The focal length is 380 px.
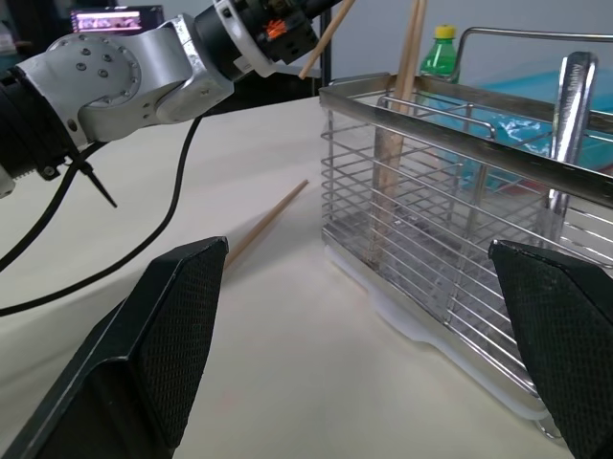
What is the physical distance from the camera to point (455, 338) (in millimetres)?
238

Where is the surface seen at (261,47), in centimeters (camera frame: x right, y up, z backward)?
(-2.6, 11.6, -23.8)

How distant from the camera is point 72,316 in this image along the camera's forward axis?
27.5cm

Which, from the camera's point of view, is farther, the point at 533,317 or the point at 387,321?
the point at 387,321

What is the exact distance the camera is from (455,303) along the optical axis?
23.3cm

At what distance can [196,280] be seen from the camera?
0.080 meters

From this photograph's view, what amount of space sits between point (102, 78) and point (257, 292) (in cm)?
18.0

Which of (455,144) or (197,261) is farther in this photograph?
(455,144)

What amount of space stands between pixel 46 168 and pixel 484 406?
0.288 meters

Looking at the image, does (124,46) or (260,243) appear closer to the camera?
(124,46)

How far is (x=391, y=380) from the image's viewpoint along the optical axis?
228mm

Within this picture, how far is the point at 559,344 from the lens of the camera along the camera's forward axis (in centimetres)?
7.1

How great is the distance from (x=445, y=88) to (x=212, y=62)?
0.517ft

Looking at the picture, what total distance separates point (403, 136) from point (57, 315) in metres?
0.272

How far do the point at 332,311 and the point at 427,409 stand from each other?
0.094m

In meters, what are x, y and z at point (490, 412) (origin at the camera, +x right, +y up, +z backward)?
(0.105, -0.102, -0.208)

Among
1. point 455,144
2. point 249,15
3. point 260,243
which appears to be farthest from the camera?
point 260,243

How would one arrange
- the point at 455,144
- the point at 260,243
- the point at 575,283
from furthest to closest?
the point at 260,243, the point at 455,144, the point at 575,283

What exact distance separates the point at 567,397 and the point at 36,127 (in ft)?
0.849

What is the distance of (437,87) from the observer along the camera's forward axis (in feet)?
0.861

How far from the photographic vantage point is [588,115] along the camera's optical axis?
0.196 meters

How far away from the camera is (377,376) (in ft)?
0.756

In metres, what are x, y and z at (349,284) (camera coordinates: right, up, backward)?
(0.038, -0.044, -0.306)
